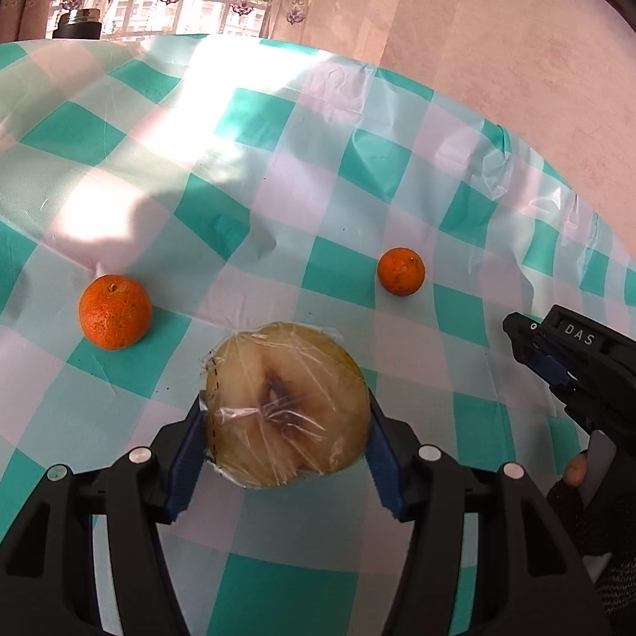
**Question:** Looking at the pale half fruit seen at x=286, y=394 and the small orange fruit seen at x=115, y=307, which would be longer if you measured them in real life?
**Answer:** the pale half fruit

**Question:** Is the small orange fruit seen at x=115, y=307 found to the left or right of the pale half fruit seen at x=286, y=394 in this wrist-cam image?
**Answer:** left

